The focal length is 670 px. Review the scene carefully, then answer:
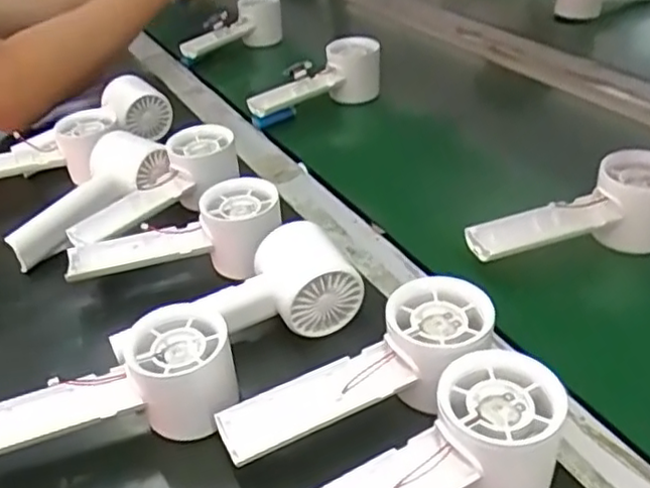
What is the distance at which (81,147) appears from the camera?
0.606m

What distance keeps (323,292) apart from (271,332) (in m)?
0.054

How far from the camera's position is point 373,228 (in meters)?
0.532

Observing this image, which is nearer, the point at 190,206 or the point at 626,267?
the point at 626,267

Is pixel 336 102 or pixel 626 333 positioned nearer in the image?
pixel 626 333

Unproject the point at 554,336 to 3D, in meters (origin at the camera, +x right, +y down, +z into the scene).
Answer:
(0.170, 0.068, 0.506)

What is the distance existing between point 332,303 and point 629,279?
23.0 centimetres

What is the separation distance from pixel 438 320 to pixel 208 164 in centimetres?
25.0

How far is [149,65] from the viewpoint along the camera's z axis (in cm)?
89.8

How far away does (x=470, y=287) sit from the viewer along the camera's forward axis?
38.2 centimetres

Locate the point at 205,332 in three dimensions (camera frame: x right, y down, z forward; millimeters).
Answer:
(-68, 50, 379)

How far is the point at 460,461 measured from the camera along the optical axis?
12.40 inches

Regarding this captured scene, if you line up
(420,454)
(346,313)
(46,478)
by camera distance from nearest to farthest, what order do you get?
1. (420,454)
2. (46,478)
3. (346,313)

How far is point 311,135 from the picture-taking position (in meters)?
0.759

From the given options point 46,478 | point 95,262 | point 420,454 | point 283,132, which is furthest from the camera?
point 283,132

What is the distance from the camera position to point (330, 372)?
375 millimetres

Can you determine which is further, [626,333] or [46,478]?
[626,333]

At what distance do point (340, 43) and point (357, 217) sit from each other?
28.3 centimetres

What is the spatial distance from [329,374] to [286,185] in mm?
265

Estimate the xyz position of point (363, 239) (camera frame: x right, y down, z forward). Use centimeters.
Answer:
(2.9, -0.4, 52.2)

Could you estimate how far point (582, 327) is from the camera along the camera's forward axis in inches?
19.95

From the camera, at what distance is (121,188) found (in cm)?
55.0
